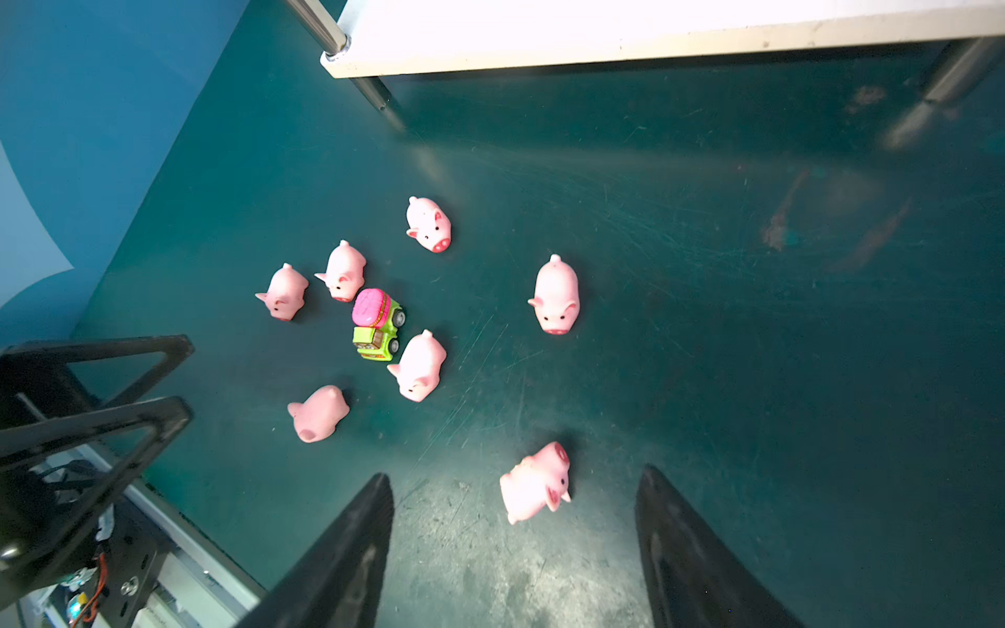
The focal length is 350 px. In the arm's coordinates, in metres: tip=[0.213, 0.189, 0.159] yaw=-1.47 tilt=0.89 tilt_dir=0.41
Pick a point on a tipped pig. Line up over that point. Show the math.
Tipped pig: at (535, 484)
Going straight down, the gripper lands at: (581, 456)
Gap right in the picture ≈ -0.023 m
Gap up in the picture ≈ -0.014 m
Picture right, in the arm's axes = (cos(yaw), sin(yaw)) = (cos(-1.47), sin(-1.47)) = (0.101, -0.995)
Picture up, in the arm's axes = (-sin(yaw), cos(yaw)) = (0.995, 0.101)
Move = gap right × picture right + gap up × picture up = -0.023 × (0.101, -0.995) + (-0.014) × (0.995, 0.101) = (-0.016, 0.021) m
Goal = tip + move = (0.213, 0.189) + (-0.016, 0.021) = (0.197, 0.210) m
Length of the move = √((-0.016)² + 0.021²) = 0.026 m
Lined up before the move (within 0.02 m)? 0.026 ≥ 0.02, so no
